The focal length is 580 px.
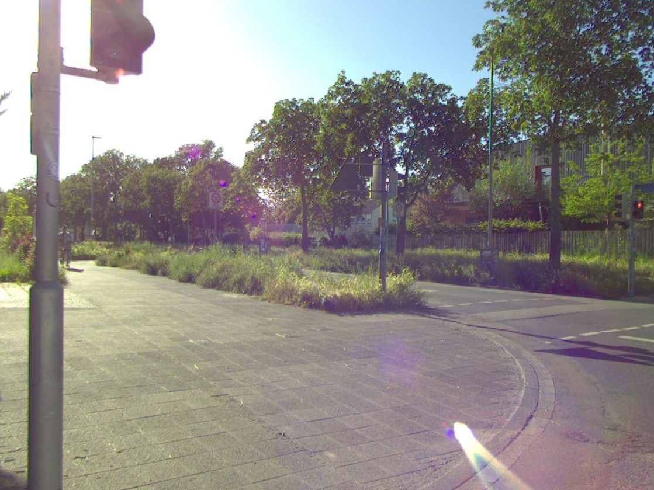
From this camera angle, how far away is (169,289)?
13.8m

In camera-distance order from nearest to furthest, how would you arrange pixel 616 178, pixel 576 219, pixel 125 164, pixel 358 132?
pixel 358 132 < pixel 616 178 < pixel 576 219 < pixel 125 164

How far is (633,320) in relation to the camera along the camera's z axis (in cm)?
1130

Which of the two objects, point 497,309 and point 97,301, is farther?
point 497,309

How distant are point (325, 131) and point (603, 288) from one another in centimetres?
2034

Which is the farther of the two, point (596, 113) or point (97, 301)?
point (596, 113)

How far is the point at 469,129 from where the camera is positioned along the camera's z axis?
24.4 metres

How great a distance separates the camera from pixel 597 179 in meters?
32.5

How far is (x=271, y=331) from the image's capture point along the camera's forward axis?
29.2ft

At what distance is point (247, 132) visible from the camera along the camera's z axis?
1422 inches

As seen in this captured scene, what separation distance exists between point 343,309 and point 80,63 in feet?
30.5

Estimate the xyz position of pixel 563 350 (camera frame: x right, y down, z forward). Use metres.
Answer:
(3.26, 1.40, 8.32)

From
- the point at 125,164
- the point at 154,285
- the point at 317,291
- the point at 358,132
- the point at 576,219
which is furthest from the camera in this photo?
the point at 125,164

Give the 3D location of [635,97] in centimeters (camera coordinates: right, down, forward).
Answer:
(1000, -464, 1974)

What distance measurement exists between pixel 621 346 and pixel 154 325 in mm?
6879

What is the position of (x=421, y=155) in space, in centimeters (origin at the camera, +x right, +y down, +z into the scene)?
(435, -399, 2738)

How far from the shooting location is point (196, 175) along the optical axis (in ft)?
166

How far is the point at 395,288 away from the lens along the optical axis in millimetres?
12963

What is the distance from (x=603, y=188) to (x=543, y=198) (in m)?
3.73

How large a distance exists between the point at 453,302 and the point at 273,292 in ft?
14.0

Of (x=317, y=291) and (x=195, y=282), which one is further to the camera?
(x=195, y=282)

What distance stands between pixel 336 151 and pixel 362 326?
26213 mm

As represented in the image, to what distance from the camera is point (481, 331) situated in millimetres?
9591
